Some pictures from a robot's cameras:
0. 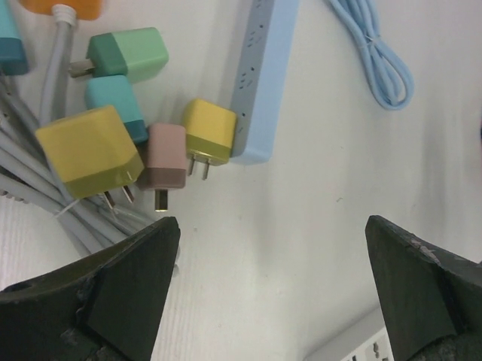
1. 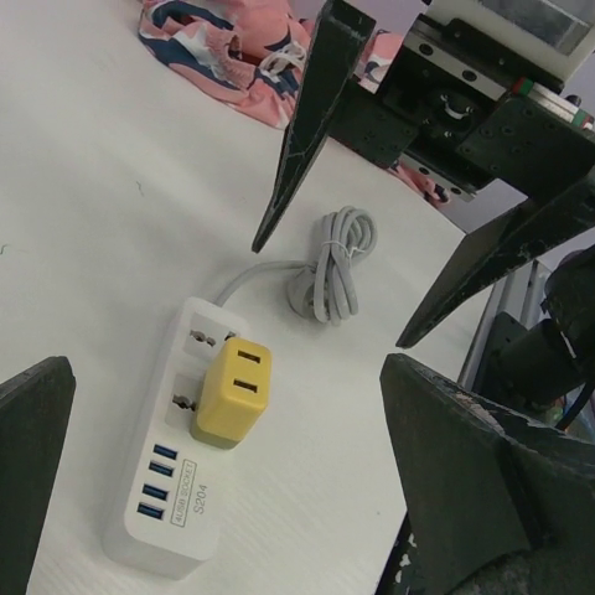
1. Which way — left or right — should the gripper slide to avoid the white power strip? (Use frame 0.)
left
